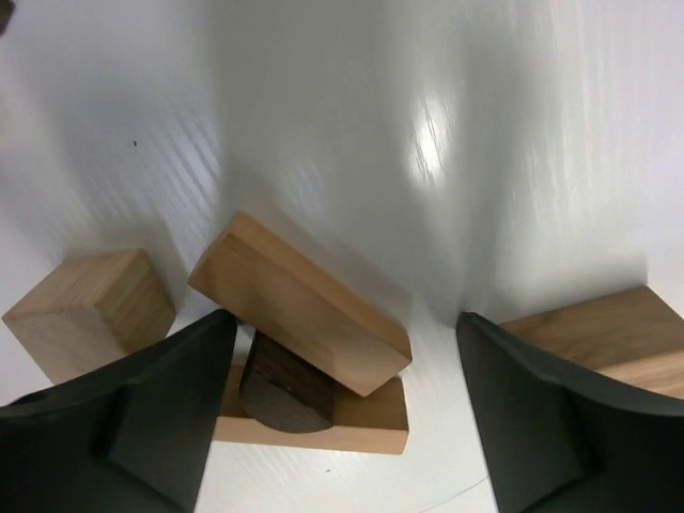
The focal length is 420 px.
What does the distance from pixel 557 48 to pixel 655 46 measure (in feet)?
0.081

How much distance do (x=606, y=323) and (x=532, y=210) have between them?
0.045 meters

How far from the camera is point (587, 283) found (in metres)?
0.142

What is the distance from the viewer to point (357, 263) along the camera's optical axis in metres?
0.137

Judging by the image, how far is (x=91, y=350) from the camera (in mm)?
117

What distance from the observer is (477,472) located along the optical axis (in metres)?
0.199

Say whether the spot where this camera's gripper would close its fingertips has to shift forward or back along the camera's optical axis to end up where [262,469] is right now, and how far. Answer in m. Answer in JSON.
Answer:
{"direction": "forward", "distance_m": 0.047}

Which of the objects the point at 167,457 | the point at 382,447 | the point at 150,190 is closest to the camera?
the point at 167,457

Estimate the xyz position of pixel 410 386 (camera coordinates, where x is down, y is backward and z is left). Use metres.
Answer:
(0.050, -0.167, -0.024)

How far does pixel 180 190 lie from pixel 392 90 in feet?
0.220

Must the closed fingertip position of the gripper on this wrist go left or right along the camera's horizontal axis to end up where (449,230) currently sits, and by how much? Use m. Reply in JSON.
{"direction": "right", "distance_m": 0.034}

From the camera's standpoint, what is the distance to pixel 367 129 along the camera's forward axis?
0.376ft

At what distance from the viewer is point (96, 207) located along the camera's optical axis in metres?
0.125

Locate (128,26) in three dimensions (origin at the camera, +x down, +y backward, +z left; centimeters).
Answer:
(-5.7, -10.1, 5.4)

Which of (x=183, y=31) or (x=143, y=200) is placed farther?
(x=143, y=200)

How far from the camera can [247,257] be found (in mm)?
119

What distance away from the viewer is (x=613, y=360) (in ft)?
0.404

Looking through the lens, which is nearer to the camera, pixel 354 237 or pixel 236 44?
pixel 236 44

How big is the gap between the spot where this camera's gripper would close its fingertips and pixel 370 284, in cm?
1.9

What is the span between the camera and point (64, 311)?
4.38 inches

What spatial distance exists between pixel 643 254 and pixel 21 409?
166 millimetres

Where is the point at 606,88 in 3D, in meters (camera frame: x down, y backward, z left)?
(-0.046, -0.109, -0.067)

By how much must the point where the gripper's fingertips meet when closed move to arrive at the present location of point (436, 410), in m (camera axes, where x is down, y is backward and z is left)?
(0.041, -0.026, -0.039)

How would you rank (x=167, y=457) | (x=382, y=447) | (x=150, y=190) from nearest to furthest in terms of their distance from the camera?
1. (x=167, y=457)
2. (x=150, y=190)
3. (x=382, y=447)

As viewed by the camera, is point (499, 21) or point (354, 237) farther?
point (354, 237)

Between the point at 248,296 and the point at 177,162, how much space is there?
43 millimetres

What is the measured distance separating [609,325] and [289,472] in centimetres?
15.2
